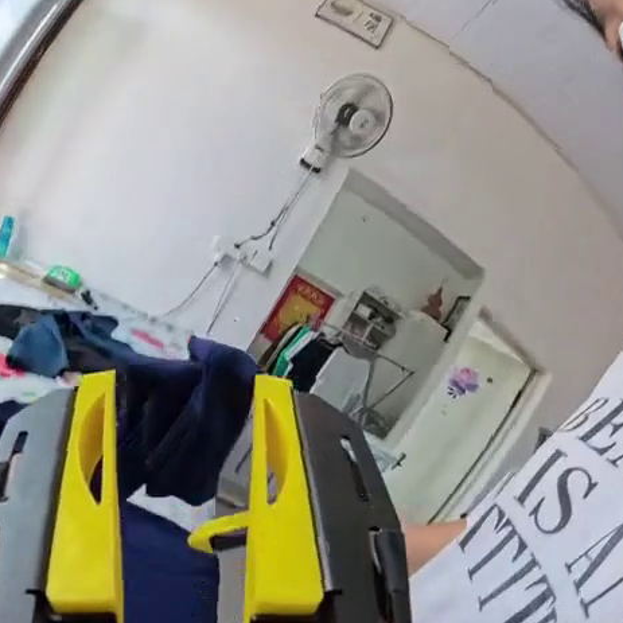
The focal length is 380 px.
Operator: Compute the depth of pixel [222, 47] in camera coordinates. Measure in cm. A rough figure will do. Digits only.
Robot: 210
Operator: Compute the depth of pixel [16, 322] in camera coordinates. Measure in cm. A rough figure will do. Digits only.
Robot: 100
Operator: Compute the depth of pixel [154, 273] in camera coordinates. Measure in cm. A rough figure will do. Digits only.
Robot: 217
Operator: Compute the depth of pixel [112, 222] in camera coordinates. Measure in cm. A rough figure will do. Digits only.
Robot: 205
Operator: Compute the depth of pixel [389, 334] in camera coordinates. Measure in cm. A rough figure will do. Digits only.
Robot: 298
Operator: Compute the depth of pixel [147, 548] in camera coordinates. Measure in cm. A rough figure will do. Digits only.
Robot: 50
